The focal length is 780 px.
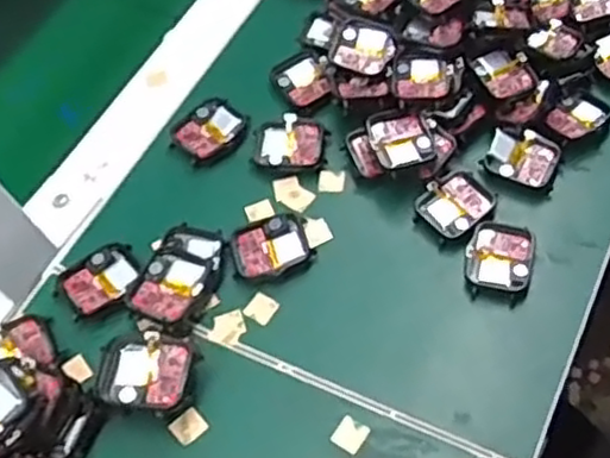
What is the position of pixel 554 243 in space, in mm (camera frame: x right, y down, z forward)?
(150, 9, 450)

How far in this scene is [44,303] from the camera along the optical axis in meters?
0.481

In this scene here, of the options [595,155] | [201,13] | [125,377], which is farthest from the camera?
[201,13]

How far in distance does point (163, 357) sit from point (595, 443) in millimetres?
414

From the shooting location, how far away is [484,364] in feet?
1.395

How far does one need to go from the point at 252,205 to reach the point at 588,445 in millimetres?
379

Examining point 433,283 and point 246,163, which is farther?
point 246,163

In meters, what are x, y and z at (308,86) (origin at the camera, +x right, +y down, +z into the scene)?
(0.005, -0.096, 0.529)

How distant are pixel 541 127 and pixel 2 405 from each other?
1.090 feet

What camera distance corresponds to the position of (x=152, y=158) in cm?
52.3

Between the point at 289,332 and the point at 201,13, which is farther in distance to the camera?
the point at 201,13

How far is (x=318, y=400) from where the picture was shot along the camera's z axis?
1.409ft

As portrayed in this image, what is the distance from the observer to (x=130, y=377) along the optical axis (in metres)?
0.426

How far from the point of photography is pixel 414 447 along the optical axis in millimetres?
407

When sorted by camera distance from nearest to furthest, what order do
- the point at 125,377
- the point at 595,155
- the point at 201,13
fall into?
1. the point at 125,377
2. the point at 595,155
3. the point at 201,13

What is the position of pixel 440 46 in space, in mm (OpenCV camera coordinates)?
(87, -116, 488)

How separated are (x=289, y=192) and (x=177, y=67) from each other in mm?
131

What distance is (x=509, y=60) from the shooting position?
496 mm

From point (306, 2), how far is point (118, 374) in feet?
0.960

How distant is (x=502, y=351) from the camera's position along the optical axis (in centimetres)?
42.7

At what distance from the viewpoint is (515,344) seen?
0.427 m

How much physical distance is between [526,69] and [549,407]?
0.718 feet

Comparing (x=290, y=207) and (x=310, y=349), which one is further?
(x=290, y=207)
